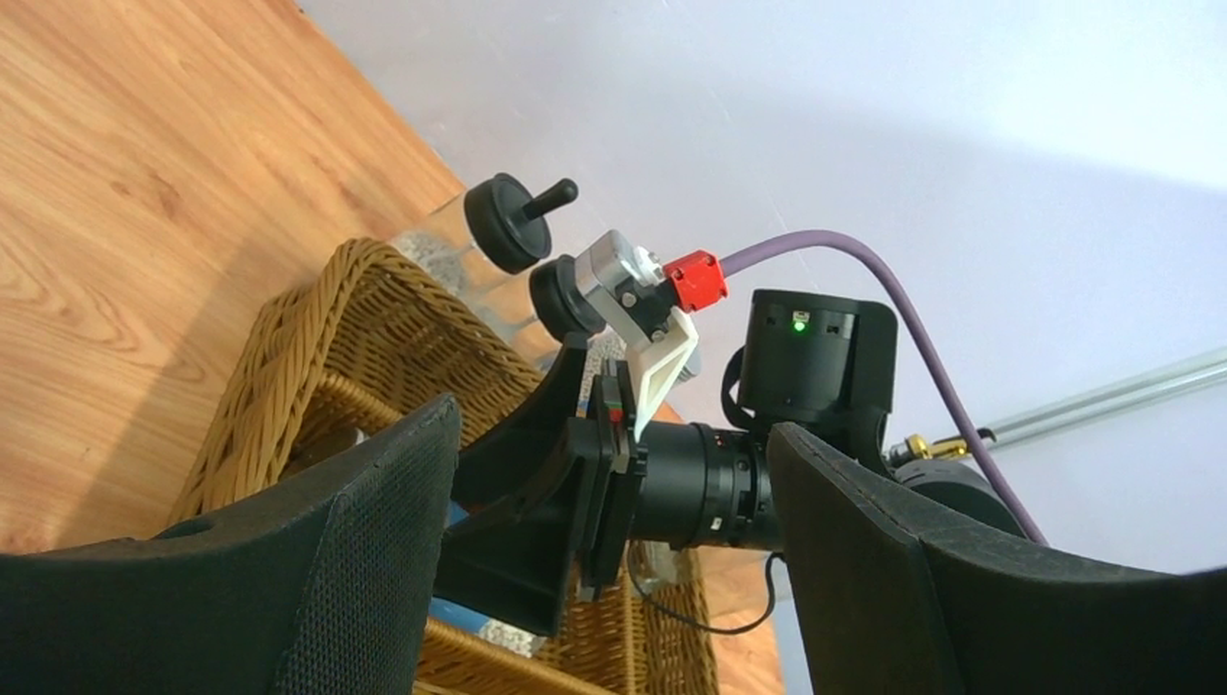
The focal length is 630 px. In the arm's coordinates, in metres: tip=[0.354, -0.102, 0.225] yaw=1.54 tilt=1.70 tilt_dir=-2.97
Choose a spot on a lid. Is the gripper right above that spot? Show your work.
Lid: at (504, 213)
Spot straight below the gripper: (118, 661)
Offset right in the image ≈ 0.005 m
Offset up in the image ≈ 0.253 m
Image right, in the arm's axes = (cos(yaw), sin(yaw)) = (cos(1.54), sin(1.54)) = (0.031, 1.000)
Image up, in the arm's axes = (-sin(yaw), cos(yaw)) = (-1.000, 0.031)
Move = offset right × image right + offset up × image up = 0.005 × (0.031, 1.000) + 0.253 × (-1.000, 0.031) = (-0.253, 0.013) m
New position = tip + move = (0.354, -0.102) + (-0.253, 0.013) = (0.101, -0.089) m
Length of the move = √((-0.253)² + 0.013²) = 0.253 m
Lined up (within 0.02 m)? 0.253 ≥ 0.02, so no
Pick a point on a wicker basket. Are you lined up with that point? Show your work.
Wicker basket: at (330, 333)
Spot straight below the gripper: (118, 661)
Offset right in the image ≈ -0.025 m, ignoring height (the point only appears right of the landing spot because of the viewpoint)
Offset up in the image ≈ 0.123 m
Image right, in the arm's axes = (cos(yaw), sin(yaw)) = (cos(1.54), sin(1.54)) = (0.031, 1.000)
Image up, in the arm's axes = (-sin(yaw), cos(yaw)) = (-1.000, 0.031)
Move = offset right × image right + offset up × image up = -0.025 × (0.031, 1.000) + 0.123 × (-1.000, 0.031) = (-0.124, -0.021) m
New position = tip + move = (0.354, -0.102) + (-0.124, -0.021) = (0.230, -0.123) m
Length of the move = √((-0.124)² + (-0.021)²) = 0.126 m
Lined up (within 0.02 m)? 0.126 ≥ 0.02, so no
